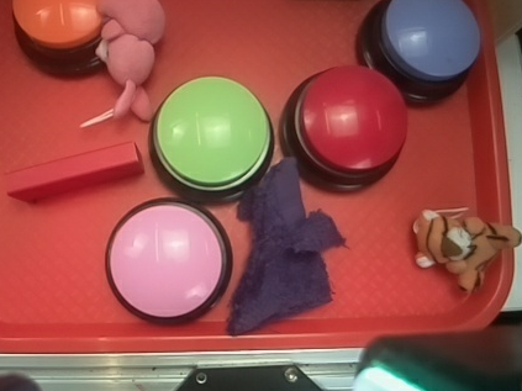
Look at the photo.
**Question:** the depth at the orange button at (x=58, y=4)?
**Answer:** ~25.5 centimetres

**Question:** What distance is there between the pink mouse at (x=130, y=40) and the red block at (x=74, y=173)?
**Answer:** ~9.5 centimetres

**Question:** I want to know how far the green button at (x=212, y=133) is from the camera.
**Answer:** ~26.0 centimetres

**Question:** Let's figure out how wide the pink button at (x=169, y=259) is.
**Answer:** ~8.1 centimetres

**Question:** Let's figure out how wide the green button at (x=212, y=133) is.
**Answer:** ~8.0 centimetres

